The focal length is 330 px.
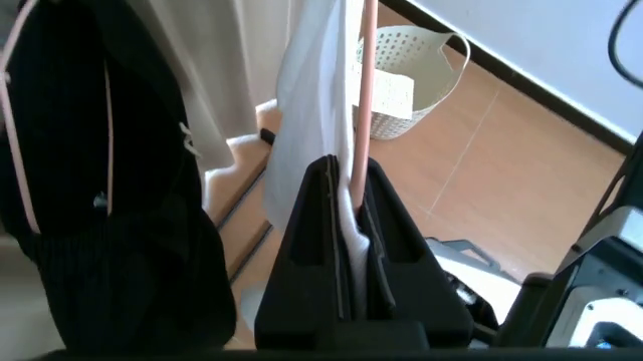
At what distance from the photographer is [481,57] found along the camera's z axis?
1.563 m

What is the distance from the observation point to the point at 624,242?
1.388 ft

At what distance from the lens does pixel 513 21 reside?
1.347 m

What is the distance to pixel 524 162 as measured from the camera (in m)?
1.471

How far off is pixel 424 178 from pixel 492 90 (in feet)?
1.973

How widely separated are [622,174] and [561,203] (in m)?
1.128

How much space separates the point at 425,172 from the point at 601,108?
82.9 cm

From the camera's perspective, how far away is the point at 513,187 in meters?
1.433

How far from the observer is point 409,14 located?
1625 millimetres

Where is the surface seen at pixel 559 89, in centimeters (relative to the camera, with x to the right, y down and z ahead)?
(109.6, -42.0, 146.1)

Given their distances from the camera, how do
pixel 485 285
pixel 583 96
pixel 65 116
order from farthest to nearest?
pixel 583 96
pixel 485 285
pixel 65 116

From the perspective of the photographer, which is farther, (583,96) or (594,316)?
(583,96)

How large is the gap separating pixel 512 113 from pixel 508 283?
89.8 centimetres

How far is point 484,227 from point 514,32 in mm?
848

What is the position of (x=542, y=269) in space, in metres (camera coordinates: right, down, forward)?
(0.915, 0.359, 1.314)

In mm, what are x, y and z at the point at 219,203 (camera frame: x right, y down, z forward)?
(-394, 86, 1295)

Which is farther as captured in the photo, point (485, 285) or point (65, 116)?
point (485, 285)

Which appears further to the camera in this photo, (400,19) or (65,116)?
(400,19)

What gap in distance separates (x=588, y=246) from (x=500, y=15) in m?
1.283

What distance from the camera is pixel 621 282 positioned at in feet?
1.404

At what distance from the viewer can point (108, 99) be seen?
319 millimetres

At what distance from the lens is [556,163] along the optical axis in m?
1.474

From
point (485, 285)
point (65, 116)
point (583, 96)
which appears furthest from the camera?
point (583, 96)
